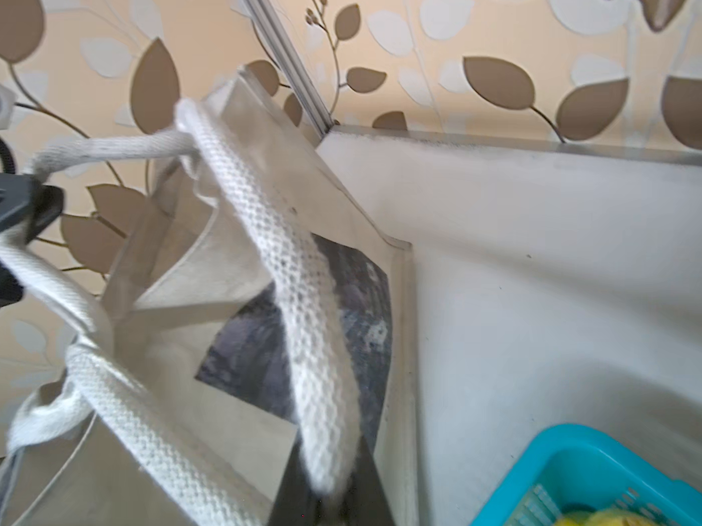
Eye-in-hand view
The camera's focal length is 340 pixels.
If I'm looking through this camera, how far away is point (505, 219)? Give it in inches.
18.4 in
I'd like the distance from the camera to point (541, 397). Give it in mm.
347 mm
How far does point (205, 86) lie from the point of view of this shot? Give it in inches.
24.3 in
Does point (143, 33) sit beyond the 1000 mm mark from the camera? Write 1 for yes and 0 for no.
0
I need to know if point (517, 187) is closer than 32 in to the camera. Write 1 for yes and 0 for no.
1
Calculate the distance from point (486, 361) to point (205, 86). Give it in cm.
64.0 cm
